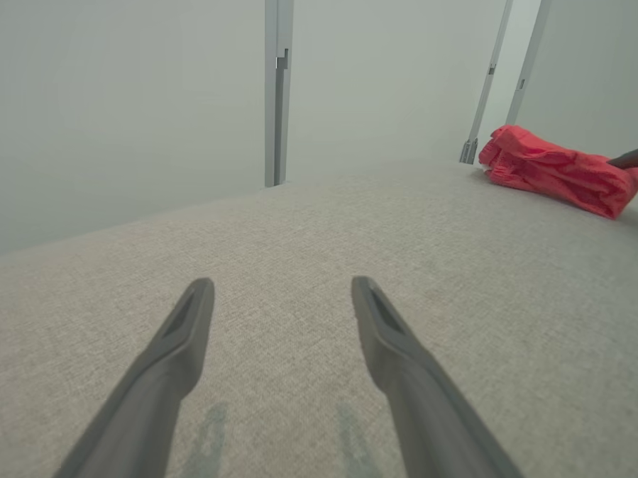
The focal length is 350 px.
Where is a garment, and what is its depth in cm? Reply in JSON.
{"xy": [558, 169], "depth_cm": 34.6}
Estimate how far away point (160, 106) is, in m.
0.546
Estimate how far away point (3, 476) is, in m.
0.103
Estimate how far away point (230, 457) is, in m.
0.113
